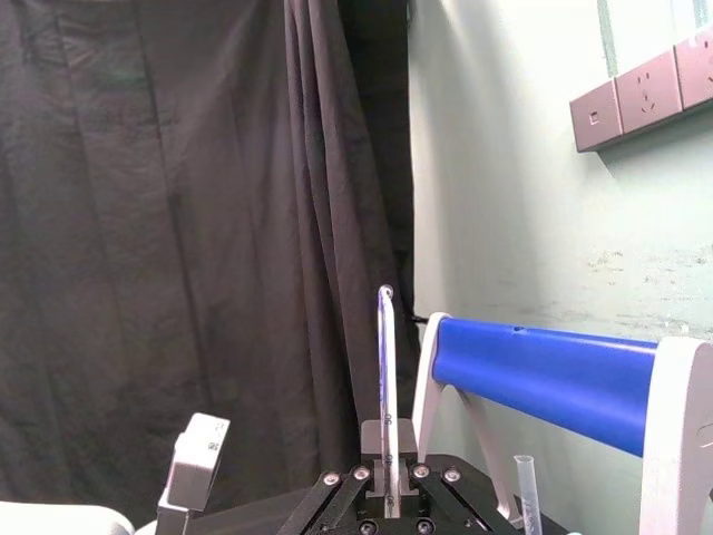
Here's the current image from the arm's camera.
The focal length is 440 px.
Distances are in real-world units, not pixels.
The direct distance between pixel (498, 314) and pixel (169, 405) works out to 850 millimetres.
The depth of pixel (169, 405) is 1110 millimetres.
Seen from the camera, pixel (498, 314) lies at a depth of 1046 millimetres.
As the crow flies, pixel (114, 83) to pixel (193, 250) is 471 millimetres.
In the depth comparison of pixel (349, 100) and pixel (114, 83), the closer one is pixel (349, 100).
